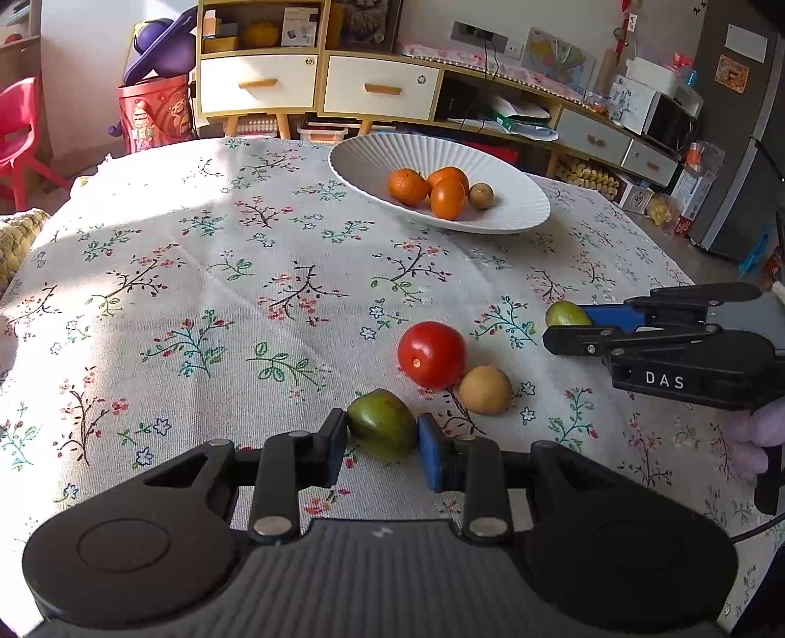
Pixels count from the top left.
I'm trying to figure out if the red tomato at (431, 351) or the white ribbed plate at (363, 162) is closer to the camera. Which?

The red tomato.

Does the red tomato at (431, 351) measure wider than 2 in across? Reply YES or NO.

NO.

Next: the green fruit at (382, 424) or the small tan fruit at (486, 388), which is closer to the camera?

The green fruit.

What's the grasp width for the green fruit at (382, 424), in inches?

About 1.0 in.

